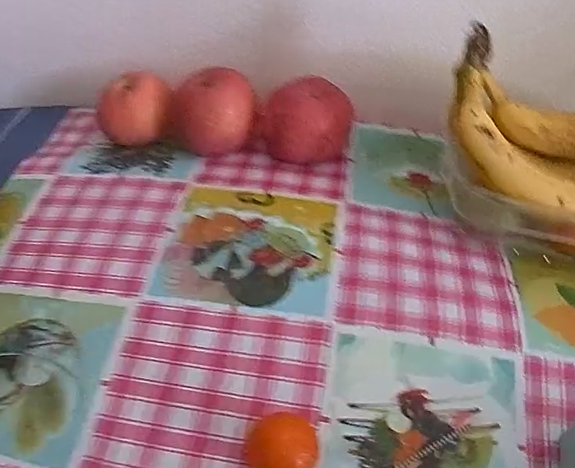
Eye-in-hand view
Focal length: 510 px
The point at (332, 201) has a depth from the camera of 39 cm.
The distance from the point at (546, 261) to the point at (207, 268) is 25 cm.
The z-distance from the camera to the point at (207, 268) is 32 cm.
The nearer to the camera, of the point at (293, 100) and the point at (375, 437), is the point at (375, 437).
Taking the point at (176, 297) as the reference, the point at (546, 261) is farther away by 5 cm.
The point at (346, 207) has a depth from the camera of 38 cm.
